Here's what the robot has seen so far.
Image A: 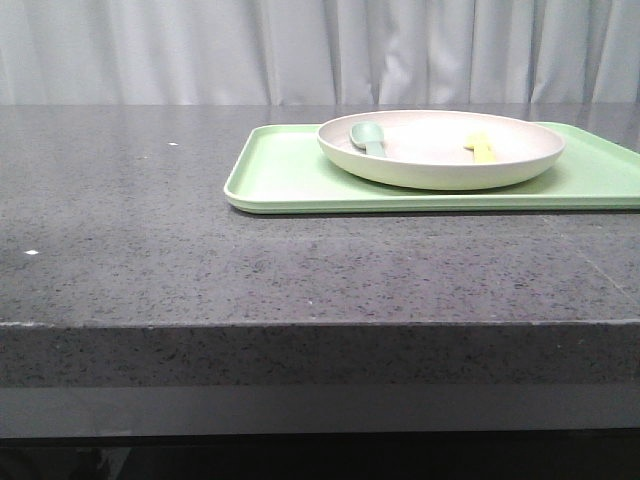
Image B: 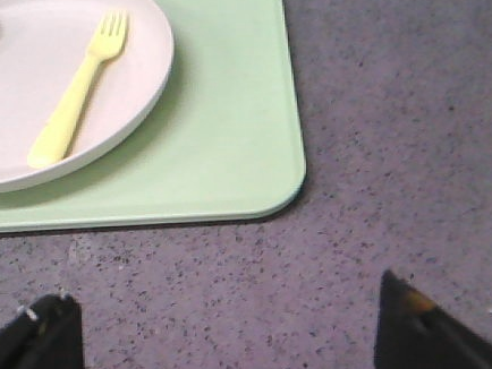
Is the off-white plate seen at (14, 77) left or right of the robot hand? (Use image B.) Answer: Left
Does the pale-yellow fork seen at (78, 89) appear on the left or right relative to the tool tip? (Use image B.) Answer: Left
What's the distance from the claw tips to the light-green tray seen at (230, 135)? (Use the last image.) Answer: About 0.250 m
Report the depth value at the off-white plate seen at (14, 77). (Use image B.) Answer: About 0.417 m
